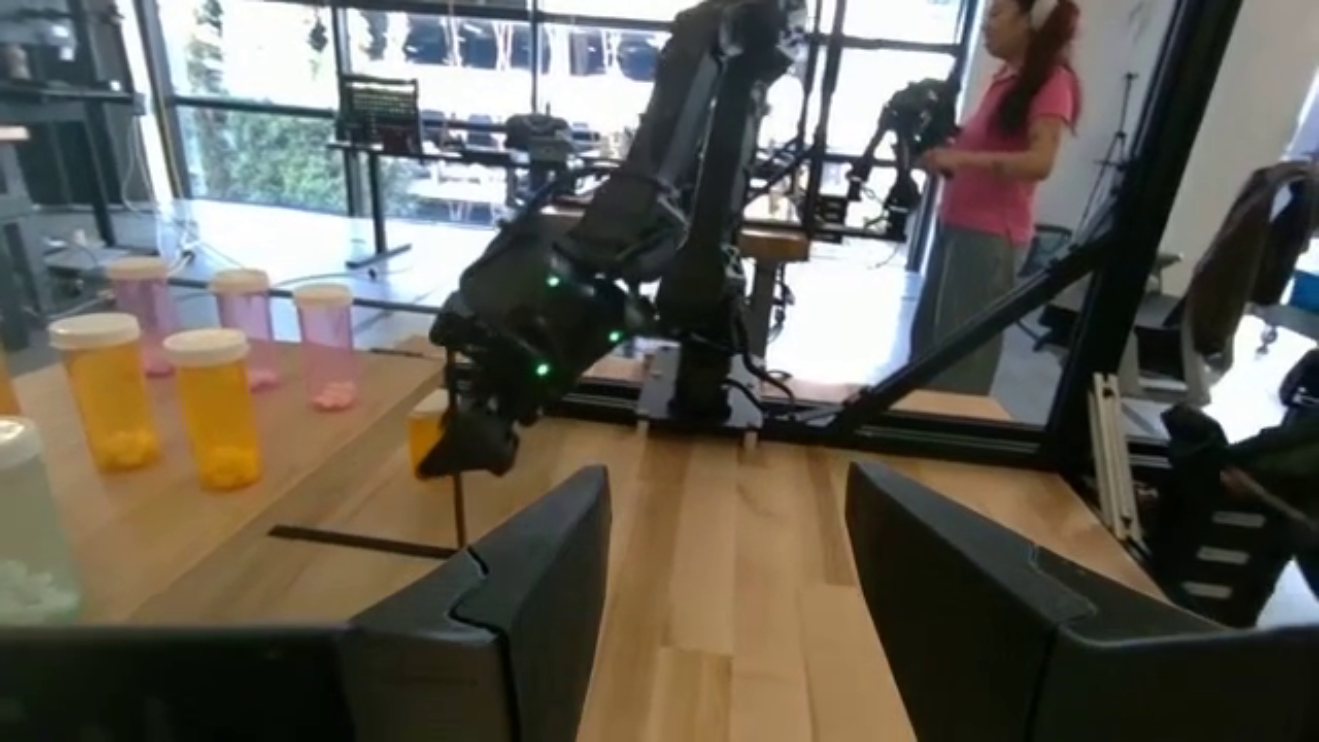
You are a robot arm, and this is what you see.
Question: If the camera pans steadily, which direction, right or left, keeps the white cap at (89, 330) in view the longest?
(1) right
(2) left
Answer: (2) left

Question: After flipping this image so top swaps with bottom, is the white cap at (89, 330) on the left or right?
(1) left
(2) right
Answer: (1) left

